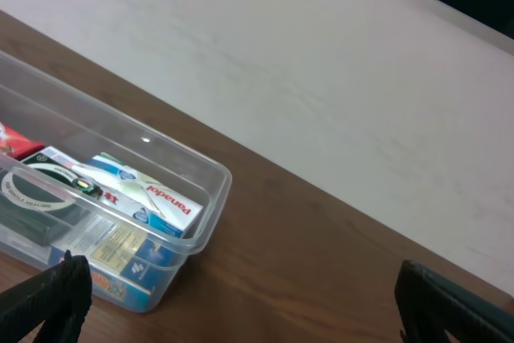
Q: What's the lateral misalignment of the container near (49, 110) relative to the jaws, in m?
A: 0.208 m to the left.
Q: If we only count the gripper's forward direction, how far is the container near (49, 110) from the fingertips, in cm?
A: Approx. 25.1 cm.
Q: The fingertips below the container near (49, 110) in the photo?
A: Yes.
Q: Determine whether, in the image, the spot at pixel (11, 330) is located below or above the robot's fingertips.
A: Below.
